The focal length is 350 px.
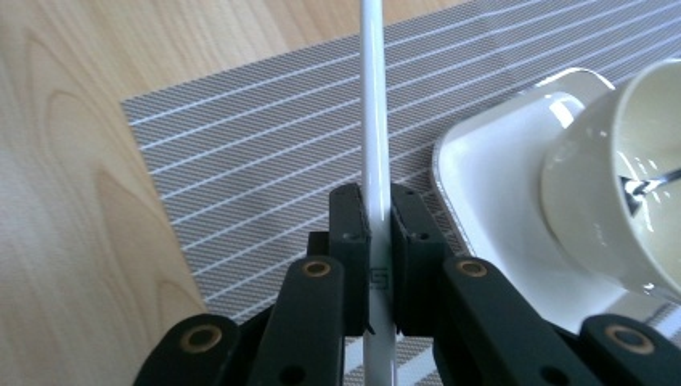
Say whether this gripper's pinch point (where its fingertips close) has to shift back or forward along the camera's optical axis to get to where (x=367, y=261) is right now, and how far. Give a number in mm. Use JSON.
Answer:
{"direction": "back", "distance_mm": 34}

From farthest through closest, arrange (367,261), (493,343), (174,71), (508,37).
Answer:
(508,37)
(174,71)
(367,261)
(493,343)

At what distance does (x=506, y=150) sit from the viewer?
0.21 metres

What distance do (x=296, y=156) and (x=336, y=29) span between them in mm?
81

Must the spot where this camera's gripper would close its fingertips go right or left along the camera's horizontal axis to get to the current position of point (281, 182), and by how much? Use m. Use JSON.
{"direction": "left", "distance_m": 0.038}

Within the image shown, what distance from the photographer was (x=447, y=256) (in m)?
0.08

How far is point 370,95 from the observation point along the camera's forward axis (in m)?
0.10

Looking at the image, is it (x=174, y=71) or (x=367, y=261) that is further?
(x=174, y=71)

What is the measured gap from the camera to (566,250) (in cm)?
19.5

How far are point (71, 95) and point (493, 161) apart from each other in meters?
0.22

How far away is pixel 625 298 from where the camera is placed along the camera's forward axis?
0.710 feet

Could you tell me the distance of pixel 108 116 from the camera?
163mm

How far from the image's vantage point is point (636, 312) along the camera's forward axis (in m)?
0.21

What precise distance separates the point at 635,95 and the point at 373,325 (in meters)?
0.20

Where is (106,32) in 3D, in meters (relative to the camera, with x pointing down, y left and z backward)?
(-0.078, 0.114, -0.169)

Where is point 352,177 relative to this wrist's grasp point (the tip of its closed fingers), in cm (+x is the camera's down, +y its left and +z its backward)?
(-1.4, 0.2, -7.6)

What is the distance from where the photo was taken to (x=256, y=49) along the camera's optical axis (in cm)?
18.7

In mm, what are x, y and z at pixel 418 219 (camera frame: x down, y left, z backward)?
(7, -19, -84)

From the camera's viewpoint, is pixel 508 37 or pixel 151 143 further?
pixel 508 37

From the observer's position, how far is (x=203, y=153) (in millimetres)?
171

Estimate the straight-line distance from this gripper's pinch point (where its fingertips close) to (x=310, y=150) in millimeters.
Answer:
82

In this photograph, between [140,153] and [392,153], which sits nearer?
[140,153]

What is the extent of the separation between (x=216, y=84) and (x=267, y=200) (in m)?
0.07

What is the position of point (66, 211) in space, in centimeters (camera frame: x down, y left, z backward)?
(0.8, 11.9, -15.1)

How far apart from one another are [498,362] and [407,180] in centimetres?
15.2

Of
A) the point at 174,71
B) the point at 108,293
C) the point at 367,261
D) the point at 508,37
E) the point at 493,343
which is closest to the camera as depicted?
the point at 493,343

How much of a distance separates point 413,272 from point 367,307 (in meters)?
0.01
